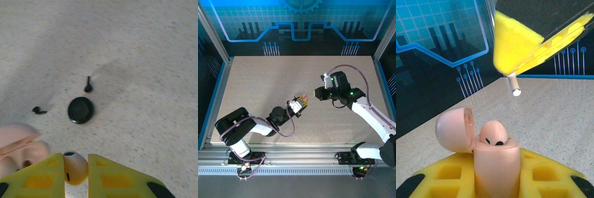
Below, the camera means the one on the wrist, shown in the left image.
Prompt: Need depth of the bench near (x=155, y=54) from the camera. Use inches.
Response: Roughly 12 in from the viewpoint.

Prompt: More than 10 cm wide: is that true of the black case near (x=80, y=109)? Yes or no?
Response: no

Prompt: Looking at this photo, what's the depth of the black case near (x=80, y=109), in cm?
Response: Close to 31 cm.

